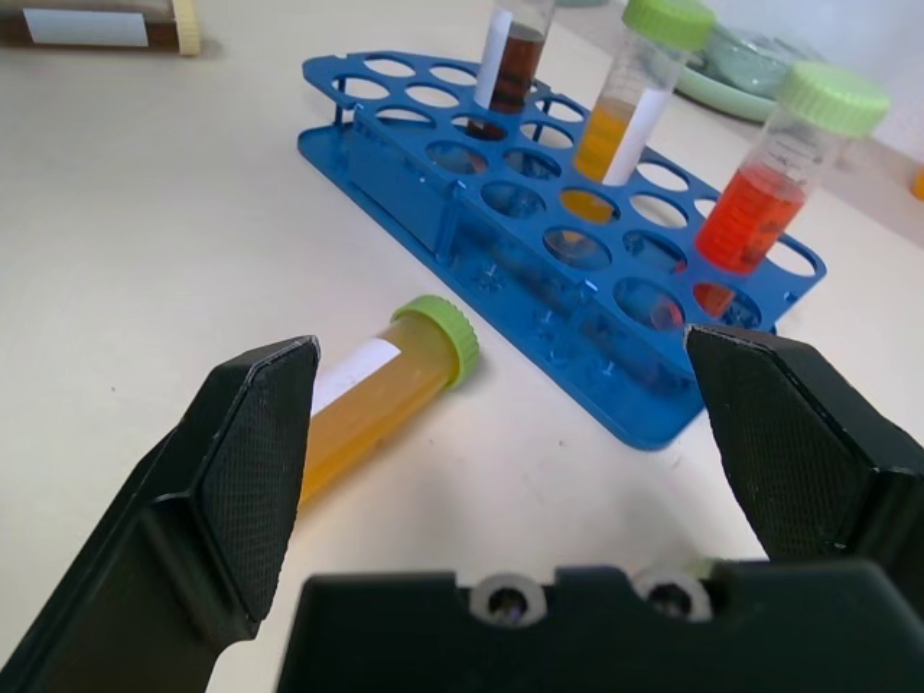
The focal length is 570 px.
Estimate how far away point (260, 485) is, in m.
0.07
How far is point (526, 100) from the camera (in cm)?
29.7
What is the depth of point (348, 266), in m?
0.26
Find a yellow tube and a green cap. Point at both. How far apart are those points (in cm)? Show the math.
Yellow tube: pixel (425, 352), depth ~ 19.3 cm
Green cap: pixel (826, 94), depth ~ 19.7 cm
Offset in the image plane ~ 16.5 cm
Depth offset = 19.7 - 19.3 = 0.4 cm
Total distance = sqrt(offset in the image plane**2 + depth offset**2) = sqrt(16.5**2 + 0.4**2) = 16.5 cm
